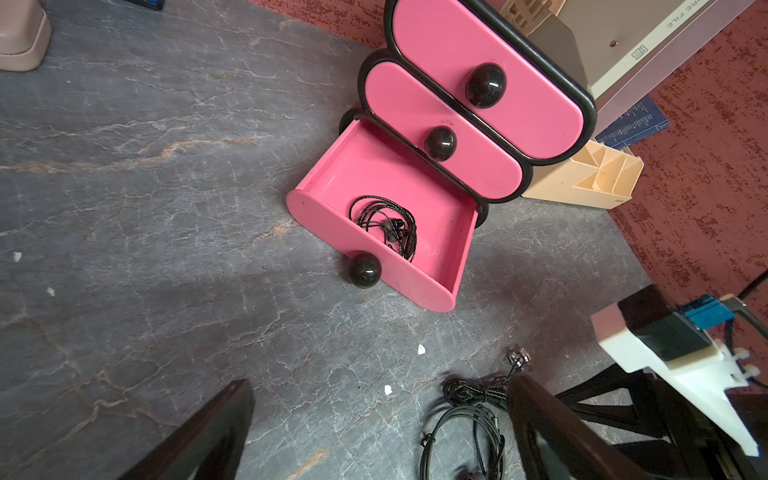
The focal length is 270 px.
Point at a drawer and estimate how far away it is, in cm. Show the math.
Location: (406, 105)
Edge pixels: (362, 69), (515, 194)
Apparent size = sqrt((515 - 362)^2 + (194 - 69)^2) = 198 px
Physical size ≈ 19.1 cm
Depth = focal length * physical size / apparent size = 270 * 19.1 / 198 = 26.0 cm
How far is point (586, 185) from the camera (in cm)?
51.8
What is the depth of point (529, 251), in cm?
40.9
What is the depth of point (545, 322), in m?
0.35
